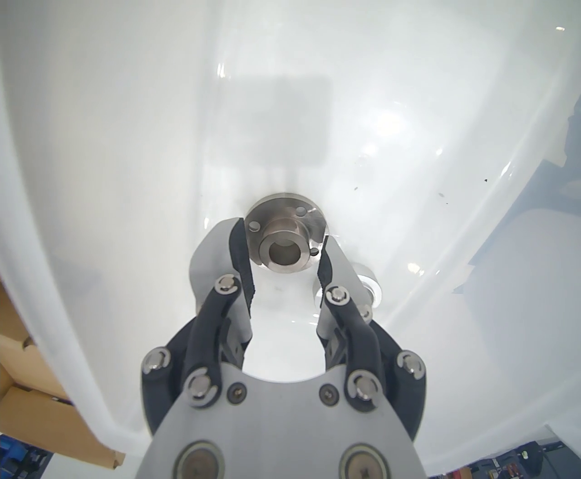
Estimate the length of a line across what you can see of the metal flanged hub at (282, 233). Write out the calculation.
Physical size: about 4.8 cm
Edge pixels: (267, 268), (299, 195)
Size in pixels = sqrt((299 - 267)^2 + (268 - 195)^2) = 80 px
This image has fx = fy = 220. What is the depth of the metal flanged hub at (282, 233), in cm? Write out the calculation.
Depth = focal length * physical size / size in pixels = 220 * 4.8 / 80 = 13.2 cm
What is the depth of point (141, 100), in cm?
10.9
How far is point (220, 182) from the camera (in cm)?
13.1
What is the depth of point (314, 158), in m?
0.122
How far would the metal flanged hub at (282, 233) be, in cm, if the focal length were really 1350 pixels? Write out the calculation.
Depth = focal length * physical size / size in pixels = 1350 * 4.8 / 80 = 81.0 cm
